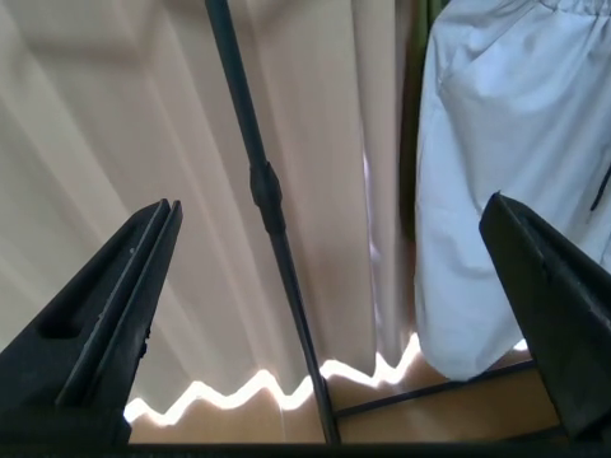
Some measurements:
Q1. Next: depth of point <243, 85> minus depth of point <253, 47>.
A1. -0.183 m

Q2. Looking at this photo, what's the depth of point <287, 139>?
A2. 0.698 m

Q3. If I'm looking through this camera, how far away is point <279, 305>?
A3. 0.945 m

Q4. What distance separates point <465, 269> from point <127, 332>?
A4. 0.782 m

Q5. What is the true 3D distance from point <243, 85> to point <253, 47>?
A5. 0.218 m

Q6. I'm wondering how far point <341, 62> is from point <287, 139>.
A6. 0.171 m

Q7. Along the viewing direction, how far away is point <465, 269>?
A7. 0.809 m

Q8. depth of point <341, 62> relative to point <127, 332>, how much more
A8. 0.453 m

